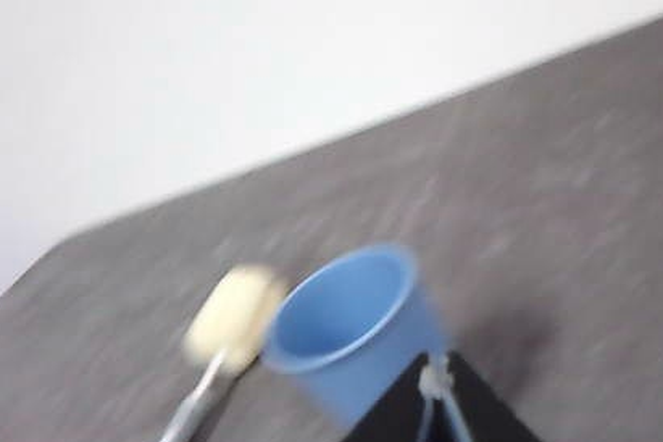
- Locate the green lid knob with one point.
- not in the image
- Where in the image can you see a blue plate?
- not in this picture
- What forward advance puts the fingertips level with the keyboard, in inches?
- no keyboard in view
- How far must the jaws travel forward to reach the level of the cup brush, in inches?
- ~13.2 inches
